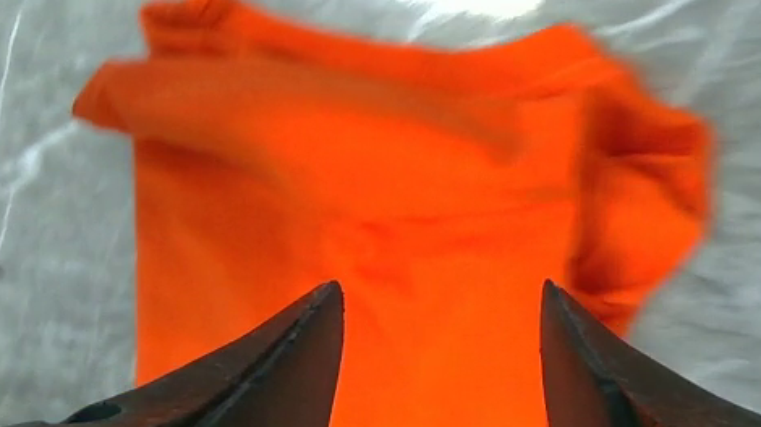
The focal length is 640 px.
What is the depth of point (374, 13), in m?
0.271
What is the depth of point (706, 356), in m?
0.266
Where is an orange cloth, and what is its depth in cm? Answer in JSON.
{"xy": [439, 181], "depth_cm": 21.3}
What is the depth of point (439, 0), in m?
0.262
